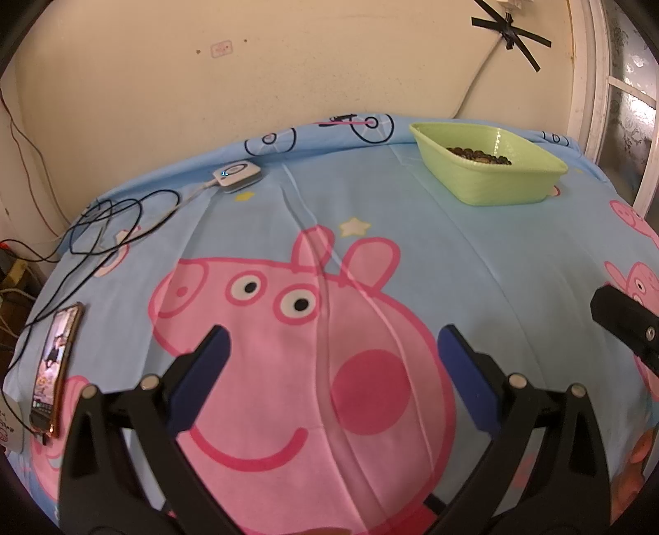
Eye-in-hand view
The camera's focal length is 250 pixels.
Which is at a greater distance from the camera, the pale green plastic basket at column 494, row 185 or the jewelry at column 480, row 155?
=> the jewelry
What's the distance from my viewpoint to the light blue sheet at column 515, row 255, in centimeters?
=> about 17.2 cm
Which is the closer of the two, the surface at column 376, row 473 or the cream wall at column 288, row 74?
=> the surface at column 376, row 473
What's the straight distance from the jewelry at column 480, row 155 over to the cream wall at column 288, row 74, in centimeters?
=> about 30.5 cm
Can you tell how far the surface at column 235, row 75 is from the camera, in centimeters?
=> about 29.4 cm
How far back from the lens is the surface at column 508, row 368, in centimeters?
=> about 11.1 cm
